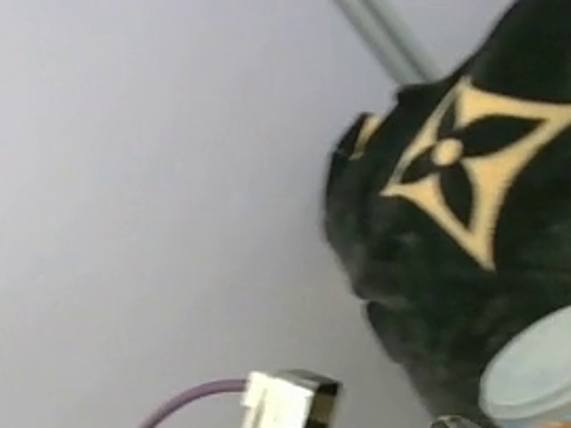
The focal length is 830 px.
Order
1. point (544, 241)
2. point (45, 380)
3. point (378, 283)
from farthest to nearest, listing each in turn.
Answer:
point (45, 380), point (378, 283), point (544, 241)

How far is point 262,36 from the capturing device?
0.828m

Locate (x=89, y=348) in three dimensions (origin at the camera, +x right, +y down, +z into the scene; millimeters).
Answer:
(-183, 126, 751)

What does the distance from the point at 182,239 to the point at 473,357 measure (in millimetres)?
326

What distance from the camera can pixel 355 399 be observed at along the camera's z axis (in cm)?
81.3

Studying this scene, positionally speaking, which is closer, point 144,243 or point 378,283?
point 378,283

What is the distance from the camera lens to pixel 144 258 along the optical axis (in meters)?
0.774

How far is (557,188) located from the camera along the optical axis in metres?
0.500

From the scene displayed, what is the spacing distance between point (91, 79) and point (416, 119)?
305mm

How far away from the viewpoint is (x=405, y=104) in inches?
28.28

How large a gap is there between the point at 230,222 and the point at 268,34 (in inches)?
7.31

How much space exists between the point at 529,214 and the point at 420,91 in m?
0.196

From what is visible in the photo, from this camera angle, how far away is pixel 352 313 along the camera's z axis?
0.823m

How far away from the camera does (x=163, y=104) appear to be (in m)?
0.794

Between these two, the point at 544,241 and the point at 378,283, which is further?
the point at 378,283

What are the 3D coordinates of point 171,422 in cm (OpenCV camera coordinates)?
(-10.7, 19.7, 75.9)

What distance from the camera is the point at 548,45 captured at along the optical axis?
1.647ft

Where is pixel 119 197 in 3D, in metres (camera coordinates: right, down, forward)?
(-0.157, -0.015, 0.774)

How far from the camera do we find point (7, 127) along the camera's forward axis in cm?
75.3

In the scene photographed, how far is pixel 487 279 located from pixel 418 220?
0.224ft

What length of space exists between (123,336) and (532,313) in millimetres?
391

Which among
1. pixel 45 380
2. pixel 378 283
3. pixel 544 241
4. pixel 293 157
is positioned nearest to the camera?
pixel 544 241
